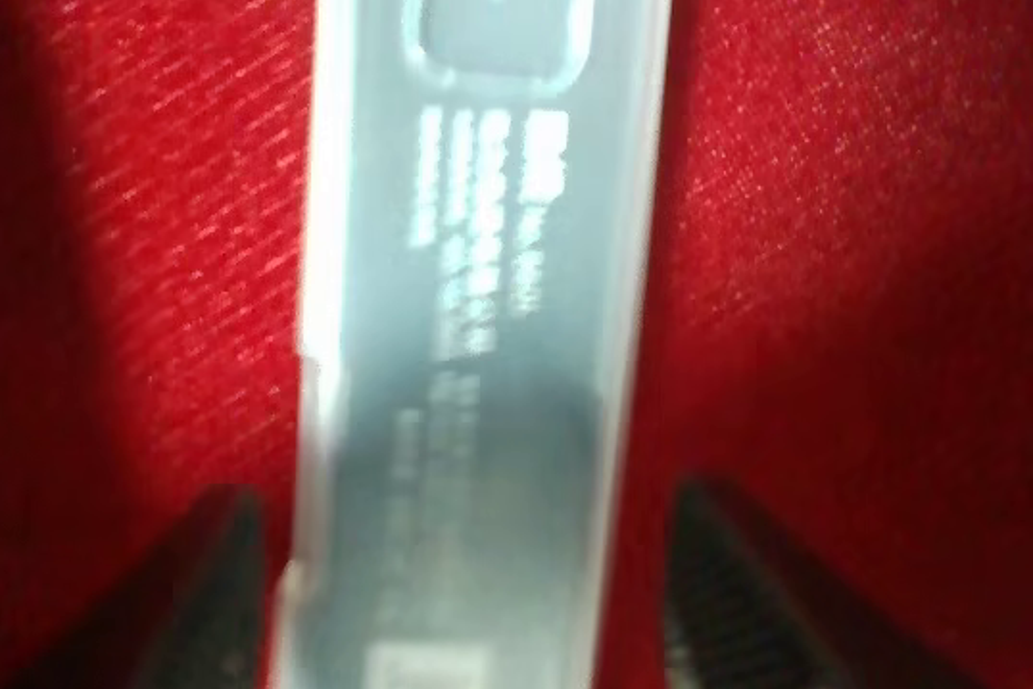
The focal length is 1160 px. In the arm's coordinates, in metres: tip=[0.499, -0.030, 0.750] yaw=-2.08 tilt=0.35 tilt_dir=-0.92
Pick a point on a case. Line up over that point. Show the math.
Case: pixel (477, 288)
Spot straight below the gripper: (460, 554)
Error right in the picture ≈ 0.002 m
Error up in the picture ≈ 0.029 m
Picture right, in the arm's axes = (cos(yaw), sin(yaw)) = (cos(-2.08), sin(-2.08)) = (-0.487, -0.873)
Picture up, in the arm's axes = (-sin(yaw), cos(yaw)) = (0.873, -0.487)
Move = error right · picture right + error up · picture up = 0.002 · (-0.487, -0.873) + 0.029 · (0.873, -0.487) = (0.024, -0.016) m
New position = tip + move = (0.499, -0.030) + (0.024, -0.016) = (0.523, -0.046) m
Length of the move = √(0.024² + (-0.016)²) = 0.029 m
Lined up before moving (within 0.02 m)? 0.029 ≥ 0.02, so no
